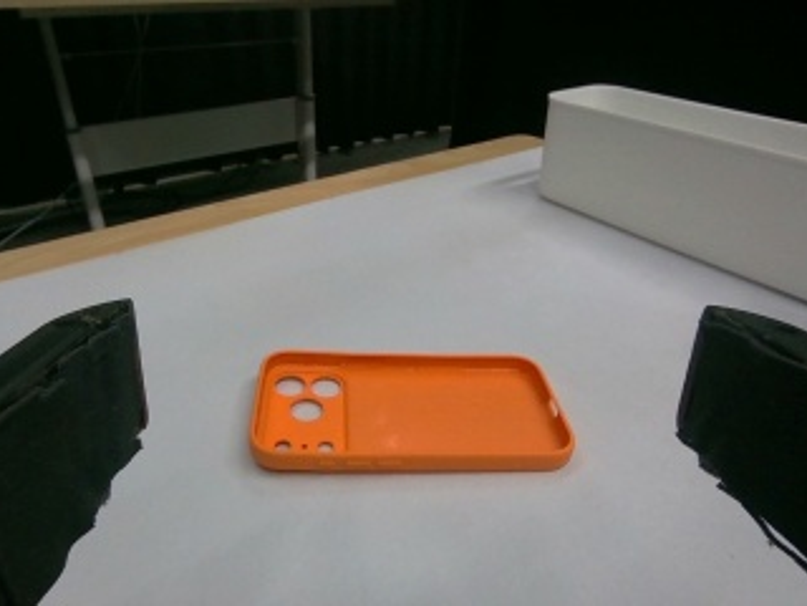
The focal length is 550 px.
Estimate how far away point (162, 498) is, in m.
0.236
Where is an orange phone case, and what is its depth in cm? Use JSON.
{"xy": [407, 412], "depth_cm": 28.0}
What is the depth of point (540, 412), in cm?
28.2
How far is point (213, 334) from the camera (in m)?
0.337
